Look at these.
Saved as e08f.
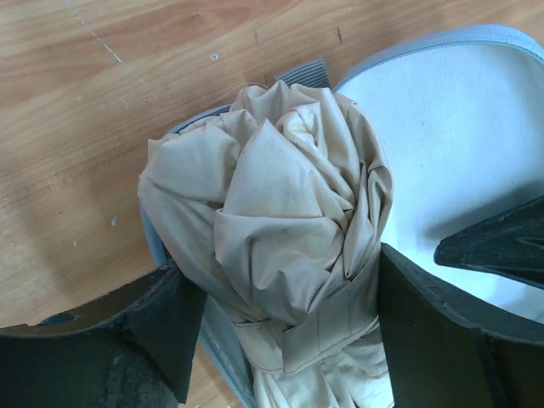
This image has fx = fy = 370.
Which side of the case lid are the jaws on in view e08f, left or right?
left
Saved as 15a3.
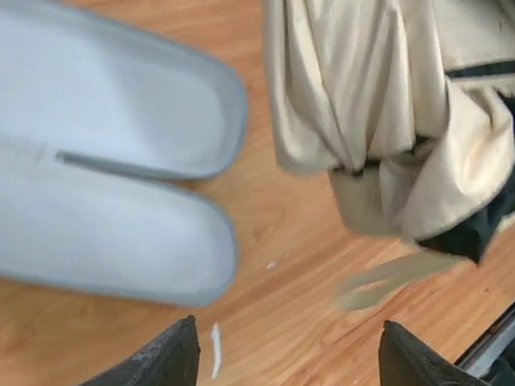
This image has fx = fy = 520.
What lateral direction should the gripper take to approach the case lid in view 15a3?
left
